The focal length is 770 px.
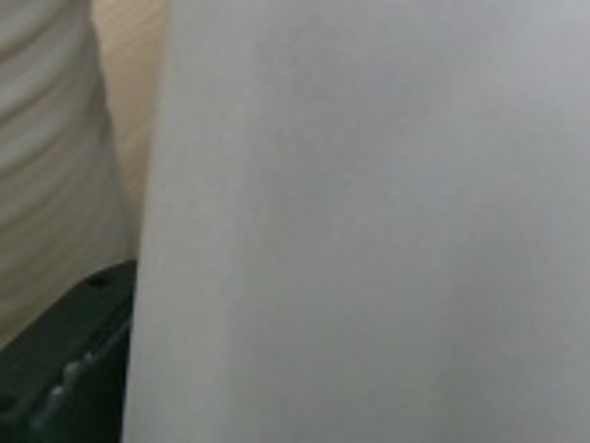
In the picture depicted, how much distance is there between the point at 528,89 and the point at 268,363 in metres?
0.027

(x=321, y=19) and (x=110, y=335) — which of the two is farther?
(x=110, y=335)

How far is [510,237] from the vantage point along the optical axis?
5.1 cm

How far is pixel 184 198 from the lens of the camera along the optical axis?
6.4 centimetres

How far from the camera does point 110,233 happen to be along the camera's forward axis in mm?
198

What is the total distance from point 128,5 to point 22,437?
25.0 centimetres

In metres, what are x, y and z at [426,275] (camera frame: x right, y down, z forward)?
(0.009, 0.004, 0.053)

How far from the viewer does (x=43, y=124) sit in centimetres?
15.4

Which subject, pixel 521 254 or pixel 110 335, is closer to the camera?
pixel 521 254

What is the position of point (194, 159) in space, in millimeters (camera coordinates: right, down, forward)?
(-8, -5, 63)

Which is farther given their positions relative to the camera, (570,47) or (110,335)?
(110,335)

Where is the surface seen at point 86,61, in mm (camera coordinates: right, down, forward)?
(-42, -33, 165)

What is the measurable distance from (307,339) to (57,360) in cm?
2.8

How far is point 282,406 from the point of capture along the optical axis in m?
0.057

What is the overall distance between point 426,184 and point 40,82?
4.42 inches

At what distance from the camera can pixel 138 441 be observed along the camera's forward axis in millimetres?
69

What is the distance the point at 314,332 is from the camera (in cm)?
5.6

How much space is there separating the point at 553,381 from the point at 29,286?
0.143 m

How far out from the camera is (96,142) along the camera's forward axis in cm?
17.9

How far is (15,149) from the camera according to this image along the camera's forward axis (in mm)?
149
